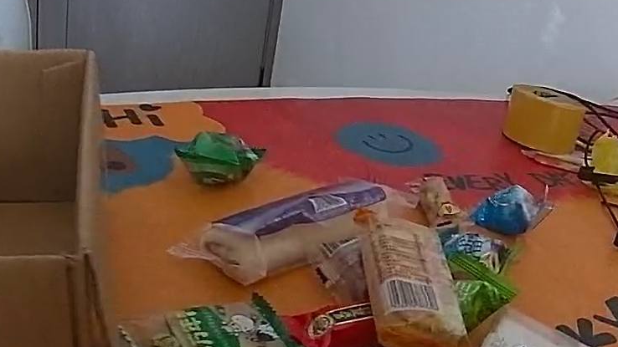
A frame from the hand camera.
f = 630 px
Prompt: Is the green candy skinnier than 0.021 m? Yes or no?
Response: no

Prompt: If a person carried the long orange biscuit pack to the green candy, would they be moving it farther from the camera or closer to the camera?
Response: farther

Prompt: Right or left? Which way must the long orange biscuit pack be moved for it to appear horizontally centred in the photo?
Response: left

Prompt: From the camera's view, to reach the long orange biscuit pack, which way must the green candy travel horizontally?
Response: right

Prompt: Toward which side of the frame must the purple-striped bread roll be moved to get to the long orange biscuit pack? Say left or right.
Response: right

